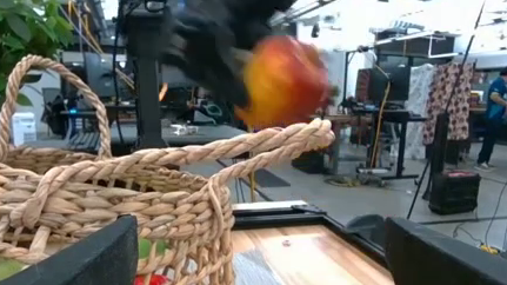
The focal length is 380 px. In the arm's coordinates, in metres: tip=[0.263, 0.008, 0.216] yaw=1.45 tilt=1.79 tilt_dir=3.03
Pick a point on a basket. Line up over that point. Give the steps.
Basket: at (34, 221)
Where the gripper would land: below the image
Offset right in the image ≈ -0.110 m
Offset up in the image ≈ 0.077 m
Image right, in the arm's axes = (cos(yaw), sin(yaw)) = (cos(1.45), sin(1.45)) = (0.121, 0.993)
Image up, in the arm's axes = (-sin(yaw), cos(yaw)) = (-0.993, 0.121)
Move = offset right × image right + offset up × image up = -0.110 × (0.121, 0.993) + 0.077 × (-0.993, 0.121) = (-0.090, -0.100) m
Target = tip + move = (0.263, 0.008) + (-0.090, -0.100) = (0.173, -0.092) m
Length of the move = √((-0.090)² + (-0.100)²) = 0.135 m
Lined up to begin with (within 0.02 m)? 0.135 ≥ 0.02, so no
